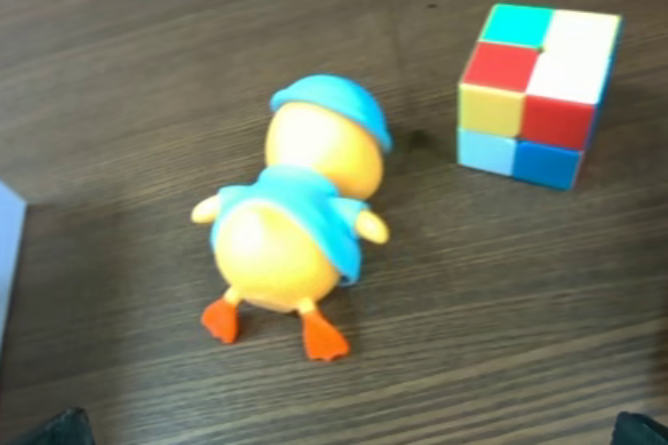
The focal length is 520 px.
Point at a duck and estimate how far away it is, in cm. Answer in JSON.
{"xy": [290, 221], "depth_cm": 18.1}
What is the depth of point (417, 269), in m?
0.214
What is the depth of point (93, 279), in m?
0.242
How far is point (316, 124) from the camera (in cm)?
20.4
